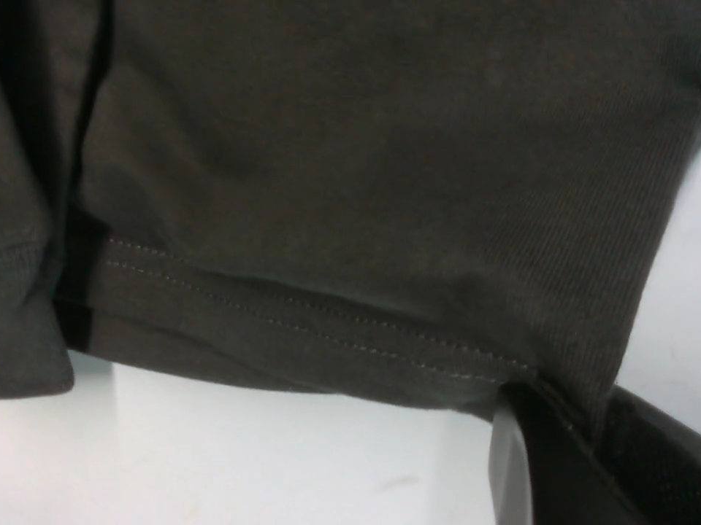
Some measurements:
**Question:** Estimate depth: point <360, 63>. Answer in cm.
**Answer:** I'd estimate 16.1cm.

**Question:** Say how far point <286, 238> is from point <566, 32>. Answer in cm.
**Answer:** 7.9cm

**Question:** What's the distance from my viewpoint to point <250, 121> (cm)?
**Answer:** Approximately 16.8cm.

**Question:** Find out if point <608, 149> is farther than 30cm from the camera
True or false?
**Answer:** false

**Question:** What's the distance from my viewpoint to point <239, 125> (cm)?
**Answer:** The camera is 16.9cm from point <239, 125>.

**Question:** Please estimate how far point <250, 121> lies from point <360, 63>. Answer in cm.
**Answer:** Somewhere around 3.1cm.

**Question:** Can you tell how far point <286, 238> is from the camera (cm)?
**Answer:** 16.4cm or so.

